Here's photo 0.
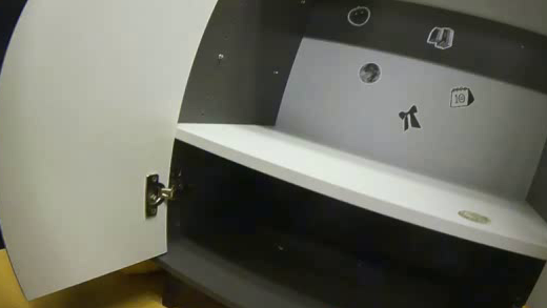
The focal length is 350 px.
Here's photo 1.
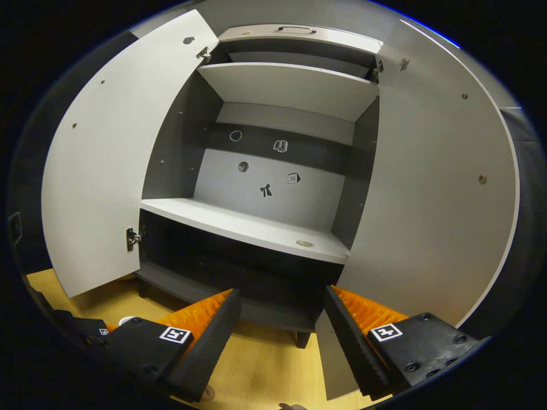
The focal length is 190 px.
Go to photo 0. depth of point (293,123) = 615 mm.
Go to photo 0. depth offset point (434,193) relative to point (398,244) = -185 mm.
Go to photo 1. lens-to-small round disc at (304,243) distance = 343 mm.
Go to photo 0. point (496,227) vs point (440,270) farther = Point (440,270).
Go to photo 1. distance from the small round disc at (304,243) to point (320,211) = 219 mm.
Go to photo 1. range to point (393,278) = 160 mm.
